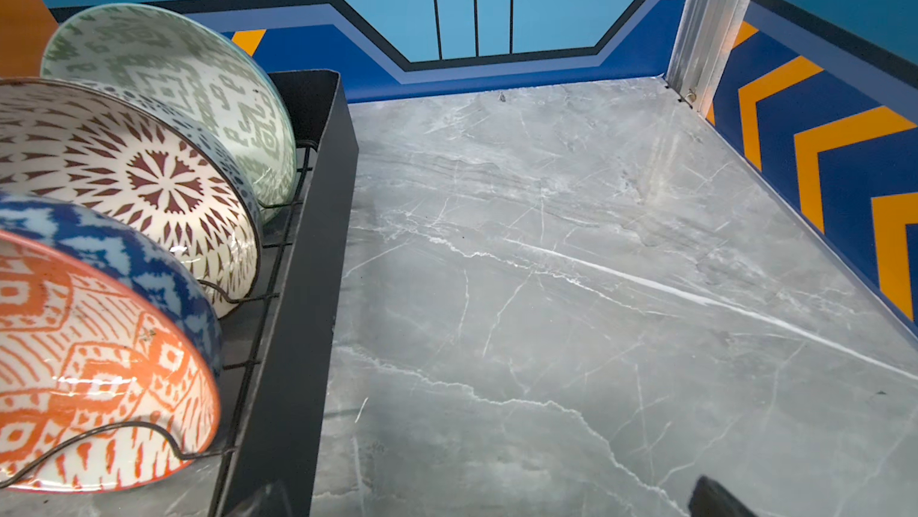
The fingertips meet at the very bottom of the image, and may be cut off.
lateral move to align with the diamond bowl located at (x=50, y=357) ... 18 centimeters left
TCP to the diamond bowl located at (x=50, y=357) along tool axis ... 7 centimeters
